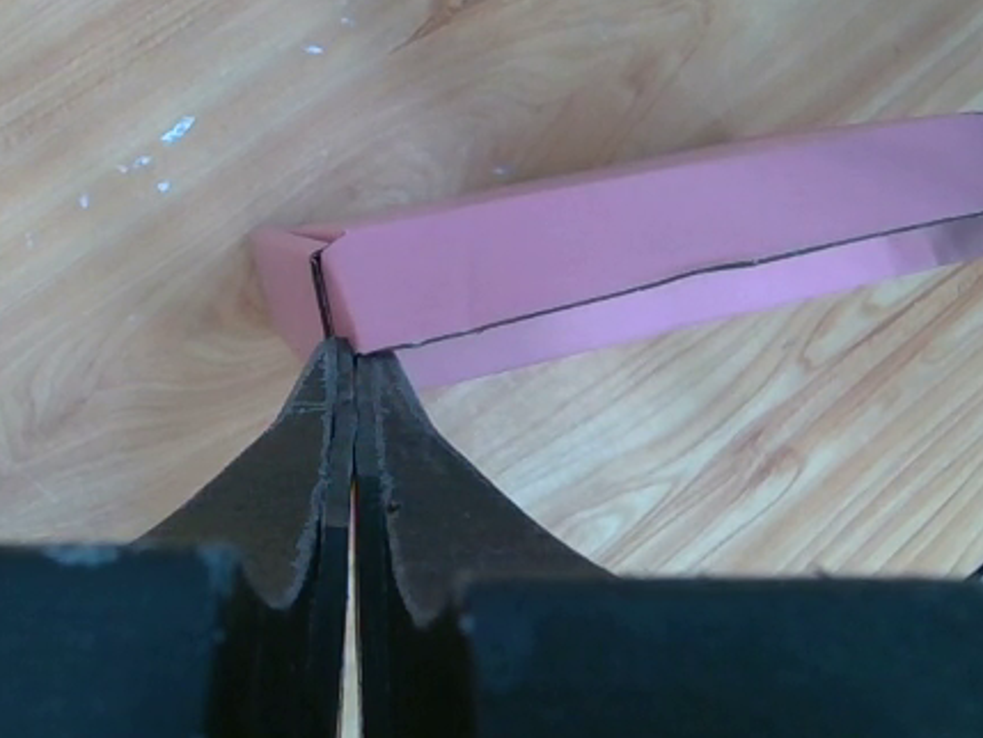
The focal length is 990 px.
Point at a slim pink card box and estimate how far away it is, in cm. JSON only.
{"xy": [525, 273], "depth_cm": 14.3}
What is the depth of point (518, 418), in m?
0.241
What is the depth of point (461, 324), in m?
0.137
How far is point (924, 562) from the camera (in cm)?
25.9
